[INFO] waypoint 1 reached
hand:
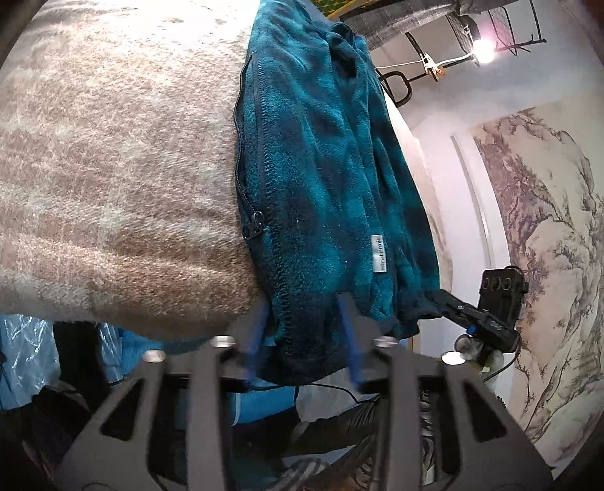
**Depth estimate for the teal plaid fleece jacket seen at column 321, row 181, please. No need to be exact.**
15 cm

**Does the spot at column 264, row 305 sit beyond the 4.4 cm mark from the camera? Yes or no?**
yes

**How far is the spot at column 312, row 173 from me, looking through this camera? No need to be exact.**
14 cm

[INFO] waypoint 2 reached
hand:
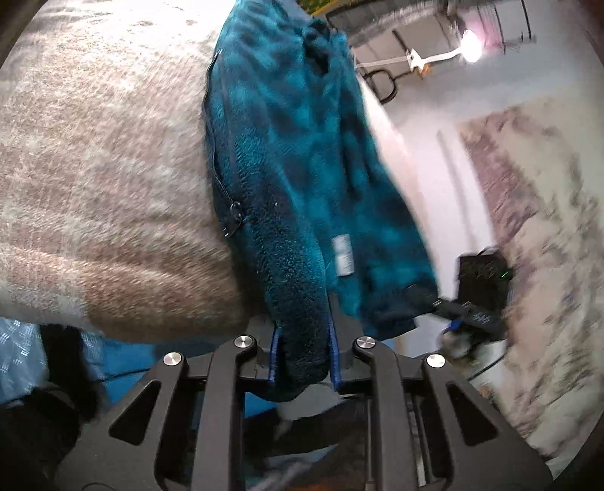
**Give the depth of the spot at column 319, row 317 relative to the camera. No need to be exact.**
9 cm

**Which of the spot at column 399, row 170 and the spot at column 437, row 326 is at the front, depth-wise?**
the spot at column 399, row 170

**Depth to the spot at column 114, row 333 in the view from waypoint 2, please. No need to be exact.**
8 cm

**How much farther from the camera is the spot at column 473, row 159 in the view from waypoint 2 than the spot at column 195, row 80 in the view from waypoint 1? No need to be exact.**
88 cm

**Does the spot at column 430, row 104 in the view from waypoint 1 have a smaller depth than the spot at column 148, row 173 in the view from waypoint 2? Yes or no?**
no

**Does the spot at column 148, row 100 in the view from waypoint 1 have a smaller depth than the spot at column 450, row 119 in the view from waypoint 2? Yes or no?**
yes

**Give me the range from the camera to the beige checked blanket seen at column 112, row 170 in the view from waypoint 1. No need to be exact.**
9 cm

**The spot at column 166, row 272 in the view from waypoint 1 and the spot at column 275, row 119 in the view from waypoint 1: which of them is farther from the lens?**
the spot at column 275, row 119 in the view from waypoint 1

